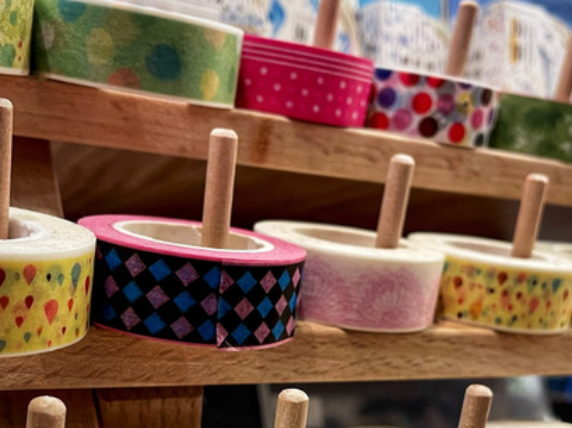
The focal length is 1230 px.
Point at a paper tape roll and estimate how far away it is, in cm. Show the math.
Position in the image: (193, 283)
Edges: (95, 266), (297, 302)
Apparent size = √((297 − 95)² + (302 − 266)²) = 205 px
Actual size ≈ 4.5 cm
Distance from the camera = focal length × actual size ÷ apparent size = 1230 × 4.5 ÷ 205 = 27.0 cm
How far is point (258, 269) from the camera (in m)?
0.271
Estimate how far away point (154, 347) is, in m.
0.278
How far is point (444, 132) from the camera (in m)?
0.353
